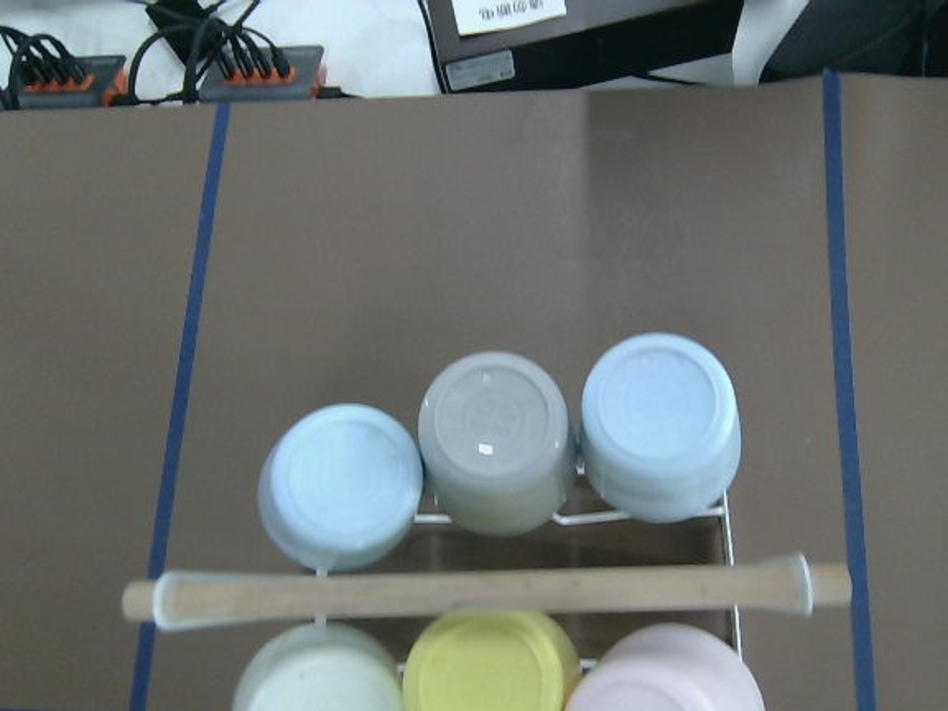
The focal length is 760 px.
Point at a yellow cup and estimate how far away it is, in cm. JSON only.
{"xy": [491, 678], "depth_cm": 26.5}
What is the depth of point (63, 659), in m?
0.441
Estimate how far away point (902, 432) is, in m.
0.427
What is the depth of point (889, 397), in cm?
43.2
